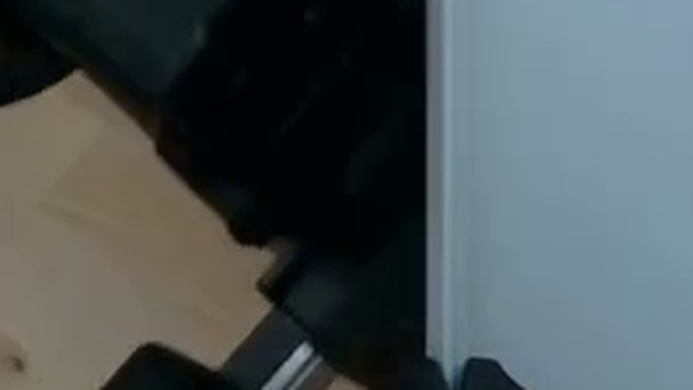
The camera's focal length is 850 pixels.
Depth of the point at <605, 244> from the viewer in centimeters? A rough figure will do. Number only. 12
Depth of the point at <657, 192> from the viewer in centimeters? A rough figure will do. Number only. 12
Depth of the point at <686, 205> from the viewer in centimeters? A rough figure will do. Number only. 12
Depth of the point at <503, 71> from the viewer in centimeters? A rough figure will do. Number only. 12
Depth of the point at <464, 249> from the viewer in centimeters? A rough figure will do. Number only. 12
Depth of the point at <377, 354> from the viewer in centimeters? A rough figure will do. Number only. 16
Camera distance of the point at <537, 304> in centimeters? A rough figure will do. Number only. 12
